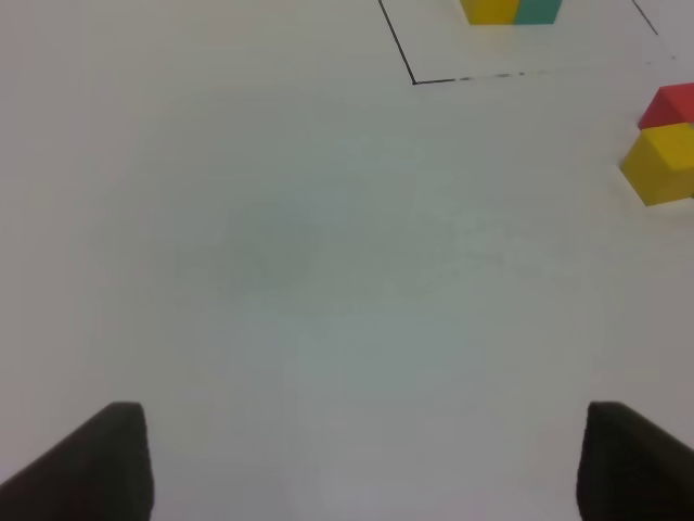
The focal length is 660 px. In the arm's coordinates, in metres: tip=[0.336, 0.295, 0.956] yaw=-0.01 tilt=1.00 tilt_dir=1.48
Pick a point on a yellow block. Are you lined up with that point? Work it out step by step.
Yellow block: pixel (662, 163)
Going straight down, the gripper lands: below the picture
Offset right in the picture ≈ 0.225 m
Offset up in the picture ≈ 0.252 m
Picture right, in the arm's axes = (cos(yaw), sin(yaw)) = (cos(-0.01), sin(-0.01)) = (1.000, -0.010)
Picture up, in the arm's axes = (-sin(yaw), cos(yaw)) = (0.010, 1.000)
Move = offset right × picture right + offset up × picture up = 0.225 × (1.000, -0.010) + 0.252 × (0.010, 1.000) = (0.228, 0.250) m
New position = tip + move = (0.336, 0.295) + (0.228, 0.250) = (0.564, 0.545) m
Distance to move = √(0.228² + 0.250²) = 0.338 m
Lined up (within 0.02 m)? 0.338 ≥ 0.02, so no
